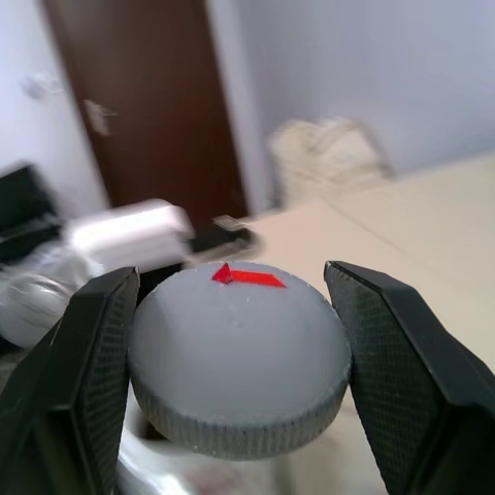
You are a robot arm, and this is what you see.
Query: What would you say the width of the grey lid is? Tell me briefly.
Result: I'd say 4.4 cm.
